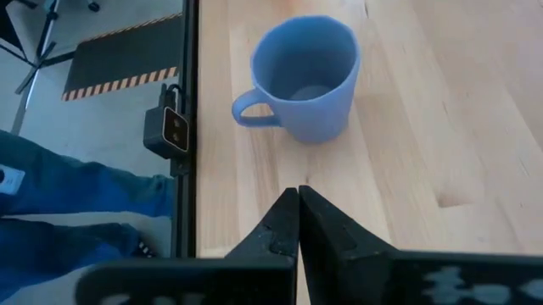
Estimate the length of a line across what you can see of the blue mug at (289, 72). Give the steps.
Actual span ≈ 8.8 cm
Endpoints: (251, 62), (354, 90)
Apparent span = √((354 − 251)² + (90 − 62)²) = 107 px
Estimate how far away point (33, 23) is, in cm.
221.1
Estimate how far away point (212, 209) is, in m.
0.30
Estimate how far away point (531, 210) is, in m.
0.22
